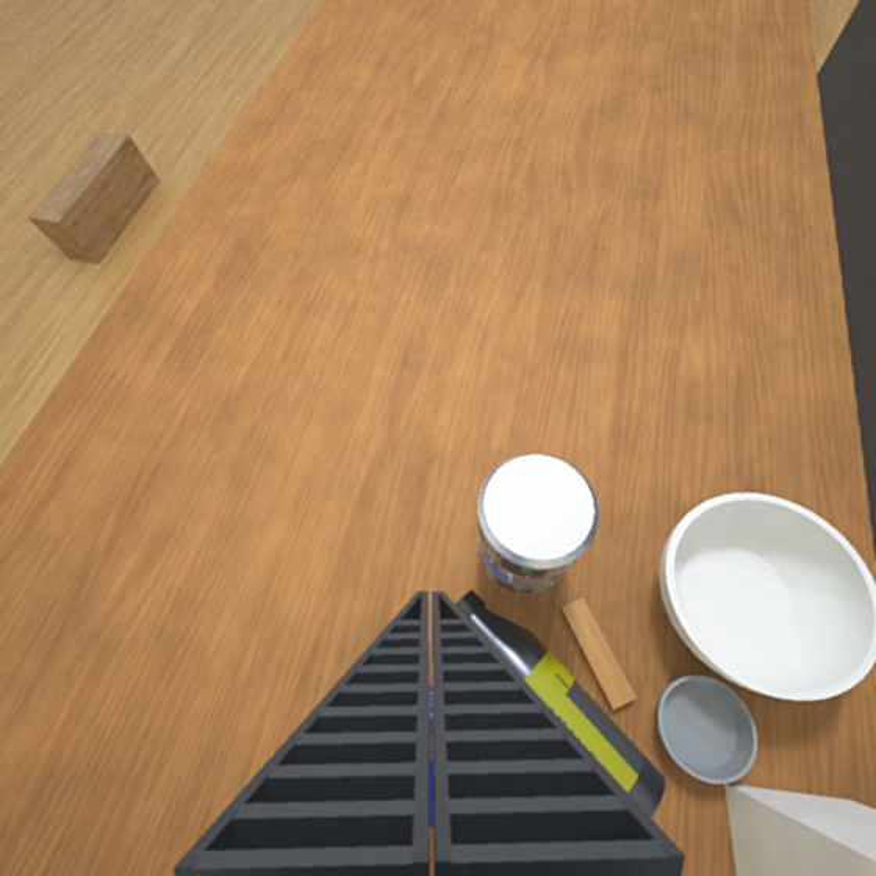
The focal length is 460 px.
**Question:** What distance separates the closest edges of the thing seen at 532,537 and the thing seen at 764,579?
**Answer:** 57 millimetres

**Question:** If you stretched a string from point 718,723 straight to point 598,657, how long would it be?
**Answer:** 81 millimetres

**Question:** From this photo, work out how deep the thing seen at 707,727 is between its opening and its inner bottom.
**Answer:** 15 millimetres

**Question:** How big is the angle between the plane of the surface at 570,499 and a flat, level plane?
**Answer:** 0 deg

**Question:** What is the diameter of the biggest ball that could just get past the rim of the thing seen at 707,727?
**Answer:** 53 millimetres

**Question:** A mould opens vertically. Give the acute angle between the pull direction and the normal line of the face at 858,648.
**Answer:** 85 deg

